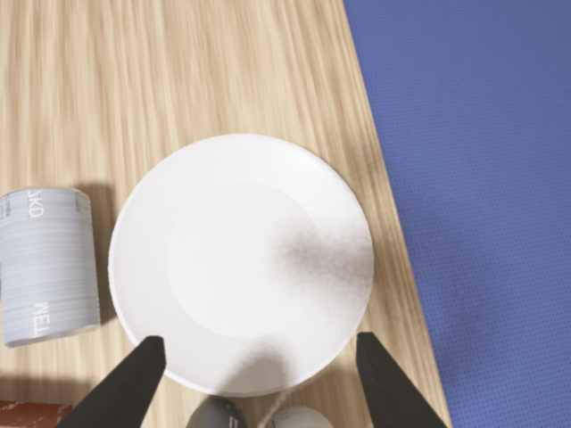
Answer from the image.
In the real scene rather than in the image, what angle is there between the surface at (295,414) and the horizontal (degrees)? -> 90°
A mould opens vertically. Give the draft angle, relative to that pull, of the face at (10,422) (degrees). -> 2°
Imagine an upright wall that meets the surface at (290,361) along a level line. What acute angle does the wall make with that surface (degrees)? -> 68°
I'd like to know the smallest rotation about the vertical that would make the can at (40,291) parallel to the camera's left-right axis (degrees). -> 78°
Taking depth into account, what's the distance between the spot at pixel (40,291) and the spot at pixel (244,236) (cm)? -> 17.2 centimeters
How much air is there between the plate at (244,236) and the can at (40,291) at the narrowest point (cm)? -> 1.0 centimeters
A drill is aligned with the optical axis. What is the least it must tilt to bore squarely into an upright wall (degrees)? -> 74°
